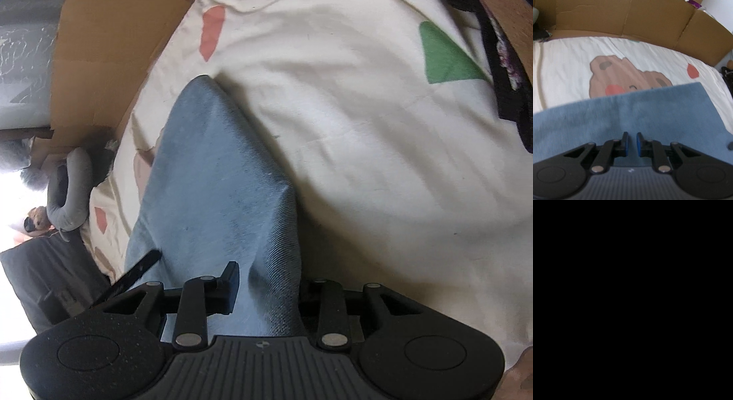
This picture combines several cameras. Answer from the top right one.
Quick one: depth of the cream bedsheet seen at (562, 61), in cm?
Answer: The camera is 21.7 cm from the cream bedsheet seen at (562, 61).
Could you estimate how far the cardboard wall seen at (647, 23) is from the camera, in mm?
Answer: Estimated at 322 mm.
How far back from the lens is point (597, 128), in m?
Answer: Its depth is about 0.136 m.
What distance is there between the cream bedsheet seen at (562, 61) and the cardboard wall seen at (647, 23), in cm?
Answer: About 29.3 cm, straight-line.
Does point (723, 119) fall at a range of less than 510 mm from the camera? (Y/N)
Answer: Y
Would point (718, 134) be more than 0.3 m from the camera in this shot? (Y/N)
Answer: N
